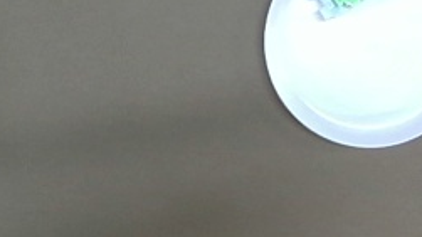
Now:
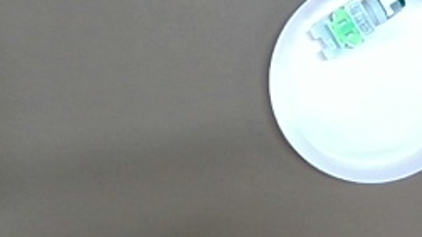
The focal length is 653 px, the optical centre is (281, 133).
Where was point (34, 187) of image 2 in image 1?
[25, 155]
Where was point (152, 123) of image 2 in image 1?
[144, 88]
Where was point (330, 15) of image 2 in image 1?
out of view
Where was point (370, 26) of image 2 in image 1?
out of view
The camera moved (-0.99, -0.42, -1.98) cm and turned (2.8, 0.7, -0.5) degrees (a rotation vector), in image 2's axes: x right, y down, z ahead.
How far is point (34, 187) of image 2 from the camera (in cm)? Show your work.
Match in image 1: (25, 155)
Lens distortion: small
With the camera's turn undone = (25, 155) rotated by (-2.8, -0.7, 0.5) degrees = (15, 185)
Disparity in x = 15 - 34 = -19 px
Pixels from centre = 15 - 281 = -266 px
Depth = (focal length * move right - pixels from centre * move ahead) / disparity = (653 * (-0.99) - (-266) * (-1.98)) / (-19) = (-646.47 - 526.68) / (-19) = -1173.15 / (-19) = 61.7 cm
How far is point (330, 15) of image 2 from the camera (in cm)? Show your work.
Match in image 1: out of view, so can't triangulate
Estimated depth ~ 57.2 cm
